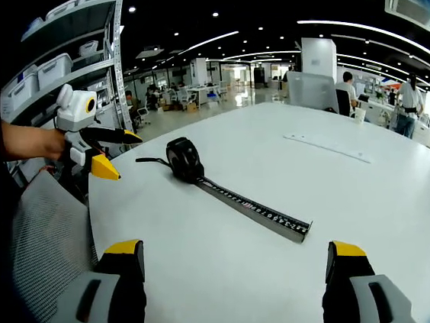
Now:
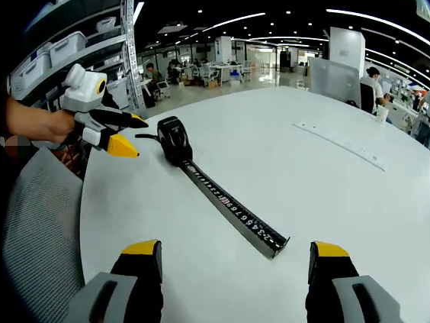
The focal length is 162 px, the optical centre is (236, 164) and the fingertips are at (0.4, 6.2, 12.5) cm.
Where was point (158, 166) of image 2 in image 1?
[169, 185]
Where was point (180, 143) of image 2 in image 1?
[193, 162]
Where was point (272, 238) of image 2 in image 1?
[298, 226]
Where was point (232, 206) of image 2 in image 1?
[257, 209]
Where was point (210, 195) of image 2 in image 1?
[233, 203]
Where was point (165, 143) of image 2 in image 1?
[177, 163]
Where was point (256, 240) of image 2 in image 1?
[285, 230]
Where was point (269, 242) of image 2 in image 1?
[296, 229]
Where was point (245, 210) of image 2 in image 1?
[269, 209]
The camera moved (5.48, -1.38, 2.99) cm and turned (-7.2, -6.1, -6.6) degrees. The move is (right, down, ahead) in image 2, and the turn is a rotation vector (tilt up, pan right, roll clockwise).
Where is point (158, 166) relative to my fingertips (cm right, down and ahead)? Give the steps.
Same point in image 1: (169, 185)
Lens distortion: too large to triangulate
Depth: about 30.3 cm
Right of the camera: about -15.9 cm
Down from the camera: about 0.3 cm
From the fingertips = (right, down, depth) - fingertips = (-15.9, 0.3, 30.3) - (0.4, 6.2, 12.5) = (-16.3, -5.9, 17.8) cm
If I closed now, would that point be between the fingertips? no
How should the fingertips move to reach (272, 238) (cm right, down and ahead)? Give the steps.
Same point in image 1: (298, 226)
Lens distortion: too large to triangulate
Depth: about 16.5 cm
Right of the camera: about 4.1 cm
Down from the camera: about 8.4 cm
From the fingertips = (right, down, depth) - fingertips = (4.1, 8.4, 16.5) - (0.4, 6.2, 12.5) = (3.7, 2.2, 4.0) cm
If I closed now, would that point be between the fingertips? no
